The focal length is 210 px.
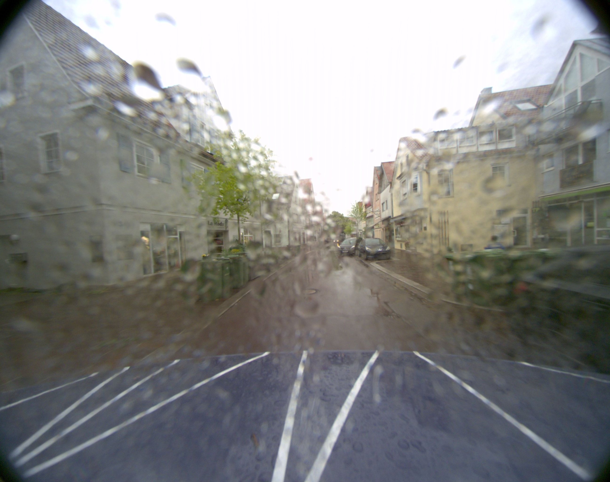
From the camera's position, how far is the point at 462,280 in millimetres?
4905

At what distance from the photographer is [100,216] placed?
280 inches

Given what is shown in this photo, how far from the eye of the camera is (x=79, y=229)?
24.1 ft

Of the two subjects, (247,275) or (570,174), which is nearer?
(247,275)

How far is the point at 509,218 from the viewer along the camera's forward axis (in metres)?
13.7

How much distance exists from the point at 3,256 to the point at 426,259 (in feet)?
72.5

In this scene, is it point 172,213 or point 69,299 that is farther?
point 172,213

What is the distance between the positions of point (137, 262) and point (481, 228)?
751 inches

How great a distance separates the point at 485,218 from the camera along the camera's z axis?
14080mm

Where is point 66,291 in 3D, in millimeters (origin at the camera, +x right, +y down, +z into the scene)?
(-7858, 1568, 7026)

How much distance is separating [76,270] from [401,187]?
19.9m

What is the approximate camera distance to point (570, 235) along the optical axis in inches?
461

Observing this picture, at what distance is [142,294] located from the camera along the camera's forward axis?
7.18 metres

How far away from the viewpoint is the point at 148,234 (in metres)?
8.70

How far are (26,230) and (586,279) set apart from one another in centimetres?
1442

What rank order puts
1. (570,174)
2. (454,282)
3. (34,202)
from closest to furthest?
1. (454,282)
2. (34,202)
3. (570,174)

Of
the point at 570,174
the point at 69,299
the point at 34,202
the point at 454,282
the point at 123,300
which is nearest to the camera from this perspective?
the point at 454,282

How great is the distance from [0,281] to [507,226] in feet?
84.7

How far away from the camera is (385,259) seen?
14.1 m

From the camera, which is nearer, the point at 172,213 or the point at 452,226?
the point at 172,213

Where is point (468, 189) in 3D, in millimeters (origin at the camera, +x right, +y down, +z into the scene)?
(10752, -3563, 14198)

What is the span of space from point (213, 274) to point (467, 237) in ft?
52.1

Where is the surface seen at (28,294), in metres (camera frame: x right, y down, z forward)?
(-10.12, 1.87, 7.80)
